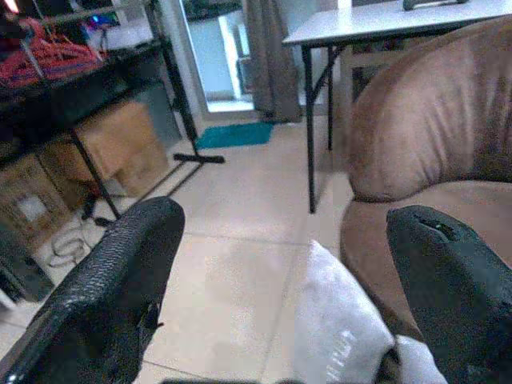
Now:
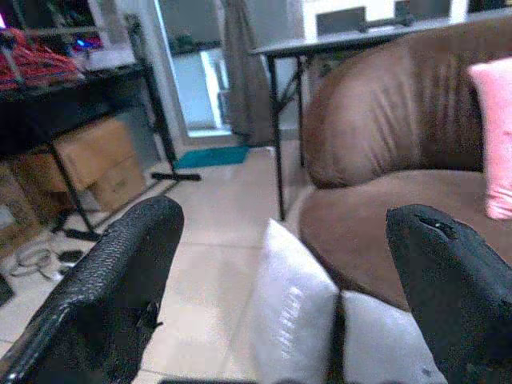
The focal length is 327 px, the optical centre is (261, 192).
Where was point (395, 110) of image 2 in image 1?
[450, 118]
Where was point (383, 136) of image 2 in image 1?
[435, 146]
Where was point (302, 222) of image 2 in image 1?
[345, 242]
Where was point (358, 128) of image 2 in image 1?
[409, 140]
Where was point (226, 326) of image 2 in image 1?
[262, 331]
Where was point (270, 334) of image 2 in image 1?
[317, 367]
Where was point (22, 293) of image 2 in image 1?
hidden
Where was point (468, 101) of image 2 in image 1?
out of view
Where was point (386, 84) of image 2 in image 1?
[443, 89]
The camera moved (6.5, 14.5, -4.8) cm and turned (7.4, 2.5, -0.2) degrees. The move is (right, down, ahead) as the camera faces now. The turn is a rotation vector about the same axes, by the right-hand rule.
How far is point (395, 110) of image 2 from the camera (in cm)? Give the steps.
In image 1: (450, 118)
Lens distortion: small
Corrected for the turn = (450, 118) rotated by (-7.4, -2.5, 0.2) degrees = (428, 163)
Shift in y = 163 - 110 = 53 px
Pixels from centre = 163 - 192 = -29 px
Depth = (focal length · move down - pixels from centre · move ahead) / shift = (327 · 14.5 - (-29) · (-4.8)) / 53 = (4741.5 - 139.2) / 53 = 4602.3 / 53 = 86.8 cm
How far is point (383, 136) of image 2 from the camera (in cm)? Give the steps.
In image 1: (435, 146)
Lens distortion: small
Corrected for the turn = (435, 146) rotated by (-7.4, -2.5, 0.2) degrees = (416, 190)
Shift in y = 190 - 136 = 54 px
Pixels from centre = 190 - 192 = -2 px
Depth = (focal length · move down - pixels from centre · move ahead) / shift = (327 · 14.5 - (-2) · (-4.8)) / 54 = (4741.5 - 9.6) / 54 = 4731.9 / 54 = 87.6 cm
